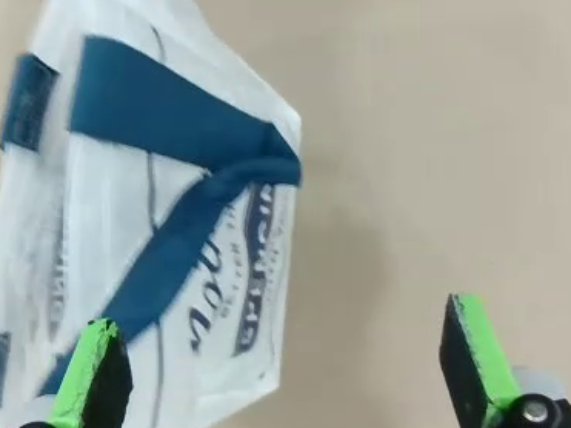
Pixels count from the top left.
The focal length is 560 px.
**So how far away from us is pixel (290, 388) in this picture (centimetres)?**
47.8

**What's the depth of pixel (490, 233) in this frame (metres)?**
0.475

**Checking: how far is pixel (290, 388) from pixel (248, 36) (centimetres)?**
31.5

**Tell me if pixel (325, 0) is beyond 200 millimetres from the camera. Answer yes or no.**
yes

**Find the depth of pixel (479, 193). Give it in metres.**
0.475

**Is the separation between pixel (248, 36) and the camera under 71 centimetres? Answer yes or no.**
yes

